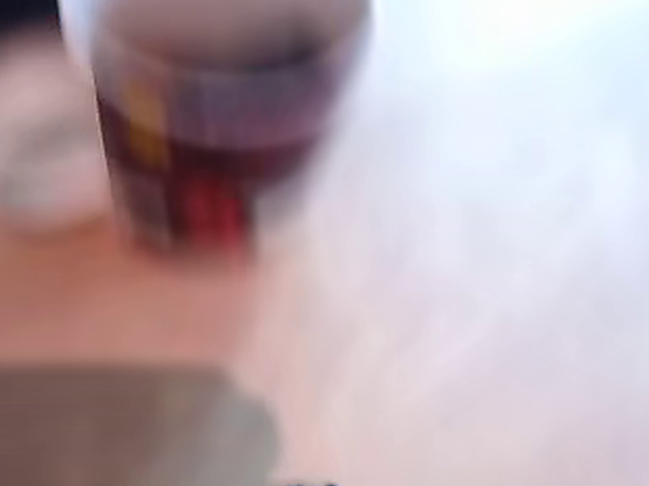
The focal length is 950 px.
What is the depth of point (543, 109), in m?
0.333
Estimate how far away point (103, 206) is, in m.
0.289
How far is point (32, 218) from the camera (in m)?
0.285
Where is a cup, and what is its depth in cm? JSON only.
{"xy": [214, 11], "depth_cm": 28.8}
